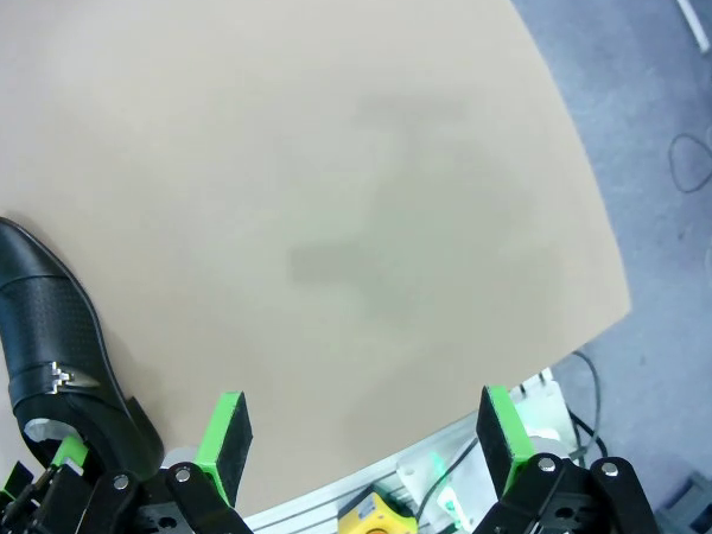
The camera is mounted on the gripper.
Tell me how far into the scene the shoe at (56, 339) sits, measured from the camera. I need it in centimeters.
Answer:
26.9 cm
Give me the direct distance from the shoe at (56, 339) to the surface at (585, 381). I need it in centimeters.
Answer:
156.1 cm
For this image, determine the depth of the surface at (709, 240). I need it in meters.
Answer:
1.350 m
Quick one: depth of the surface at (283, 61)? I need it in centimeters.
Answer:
30.2 cm
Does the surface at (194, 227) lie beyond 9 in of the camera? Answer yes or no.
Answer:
Yes
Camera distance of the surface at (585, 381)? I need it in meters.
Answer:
1.366 m
